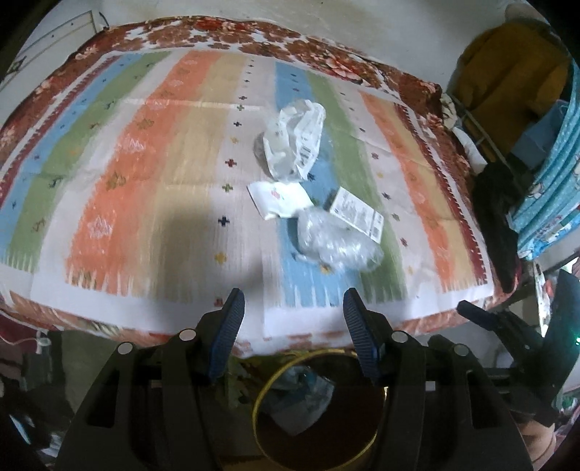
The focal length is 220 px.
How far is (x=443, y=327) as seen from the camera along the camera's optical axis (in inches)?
17.77

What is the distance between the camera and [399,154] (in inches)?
22.46

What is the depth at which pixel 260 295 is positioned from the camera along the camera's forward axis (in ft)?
0.87

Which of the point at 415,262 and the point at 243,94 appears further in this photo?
the point at 243,94

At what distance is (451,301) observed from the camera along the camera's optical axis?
0.39 meters

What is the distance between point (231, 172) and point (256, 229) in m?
0.11

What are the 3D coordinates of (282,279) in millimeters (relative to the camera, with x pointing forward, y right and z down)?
(284, -14, 52)

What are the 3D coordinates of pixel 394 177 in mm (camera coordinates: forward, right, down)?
(503, 252, -157)

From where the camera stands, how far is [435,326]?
40.9 cm

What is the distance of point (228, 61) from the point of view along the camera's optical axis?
52.6 cm

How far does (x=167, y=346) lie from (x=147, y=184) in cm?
30.3

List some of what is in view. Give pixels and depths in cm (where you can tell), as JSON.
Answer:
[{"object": "clear plastic wad", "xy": [334, 243]}, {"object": "white paper scrap", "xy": [279, 199], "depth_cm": 32.8}, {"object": "gold-rimmed bin", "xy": [261, 399]}, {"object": "label", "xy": [294, 145], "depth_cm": 30.4}, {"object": "white-green carton", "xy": [359, 214], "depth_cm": 35.8}]

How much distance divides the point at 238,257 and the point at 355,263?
0.507ft

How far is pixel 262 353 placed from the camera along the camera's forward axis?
0.29 m

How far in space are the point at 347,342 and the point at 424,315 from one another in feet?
0.56

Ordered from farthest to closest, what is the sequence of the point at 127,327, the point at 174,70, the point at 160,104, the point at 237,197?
1. the point at 174,70
2. the point at 160,104
3. the point at 237,197
4. the point at 127,327

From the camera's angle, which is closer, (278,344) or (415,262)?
(278,344)

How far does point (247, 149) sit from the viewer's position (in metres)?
0.38
